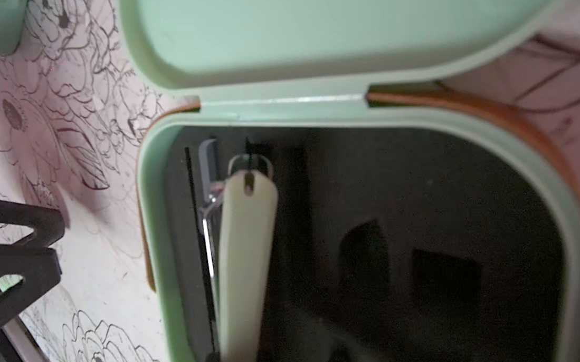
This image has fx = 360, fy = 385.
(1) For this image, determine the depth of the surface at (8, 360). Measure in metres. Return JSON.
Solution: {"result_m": 0.29}
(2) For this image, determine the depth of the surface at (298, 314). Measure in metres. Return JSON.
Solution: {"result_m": 0.10}
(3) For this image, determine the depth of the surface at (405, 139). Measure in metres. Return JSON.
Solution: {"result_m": 0.07}
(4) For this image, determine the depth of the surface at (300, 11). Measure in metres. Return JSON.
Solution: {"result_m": 0.08}
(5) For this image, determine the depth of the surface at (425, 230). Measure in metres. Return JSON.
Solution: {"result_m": 0.08}
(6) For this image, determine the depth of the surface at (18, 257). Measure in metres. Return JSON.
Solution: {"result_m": 0.13}
